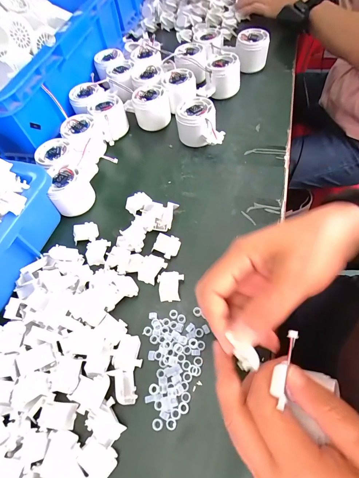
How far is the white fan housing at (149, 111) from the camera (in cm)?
45.2
